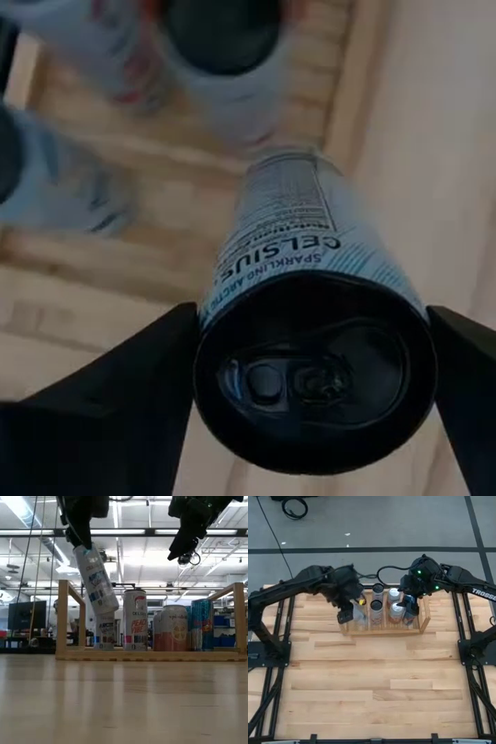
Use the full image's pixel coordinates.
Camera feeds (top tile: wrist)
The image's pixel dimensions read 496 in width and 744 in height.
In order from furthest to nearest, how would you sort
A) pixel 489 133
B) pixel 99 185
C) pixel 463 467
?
1. pixel 489 133
2. pixel 99 185
3. pixel 463 467

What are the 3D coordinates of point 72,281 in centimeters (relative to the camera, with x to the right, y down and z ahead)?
(-13.0, 2.5, 34.2)

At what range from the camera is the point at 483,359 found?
7.7cm

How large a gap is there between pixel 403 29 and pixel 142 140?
0.723 ft

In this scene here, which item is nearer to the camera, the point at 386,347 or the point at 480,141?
the point at 386,347

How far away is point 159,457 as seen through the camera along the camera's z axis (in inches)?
2.98

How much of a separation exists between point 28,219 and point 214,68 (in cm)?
11.4

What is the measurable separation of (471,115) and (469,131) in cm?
1.3

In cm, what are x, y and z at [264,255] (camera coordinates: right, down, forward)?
(0.4, 0.2, 10.0)

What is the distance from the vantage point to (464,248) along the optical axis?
33.4cm

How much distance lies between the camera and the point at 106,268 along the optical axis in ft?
1.151

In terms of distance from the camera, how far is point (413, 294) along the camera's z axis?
0.096m

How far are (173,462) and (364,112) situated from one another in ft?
1.033

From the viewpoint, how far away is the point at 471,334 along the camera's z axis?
0.085 m

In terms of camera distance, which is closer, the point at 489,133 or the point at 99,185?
the point at 99,185

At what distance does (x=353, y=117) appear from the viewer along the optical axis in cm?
32.6

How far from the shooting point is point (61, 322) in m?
0.355
